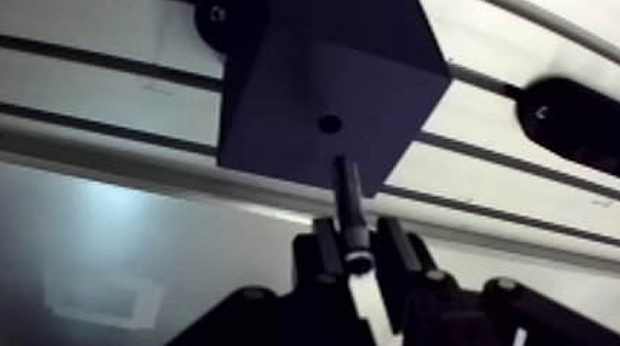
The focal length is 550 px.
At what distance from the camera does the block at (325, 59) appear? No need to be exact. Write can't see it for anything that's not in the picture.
20 cm
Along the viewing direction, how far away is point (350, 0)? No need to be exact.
22 cm
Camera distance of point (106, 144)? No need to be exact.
32 cm
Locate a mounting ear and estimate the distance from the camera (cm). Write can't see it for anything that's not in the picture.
(211, 15), 24 cm
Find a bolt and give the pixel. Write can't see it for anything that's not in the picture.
(346, 197)
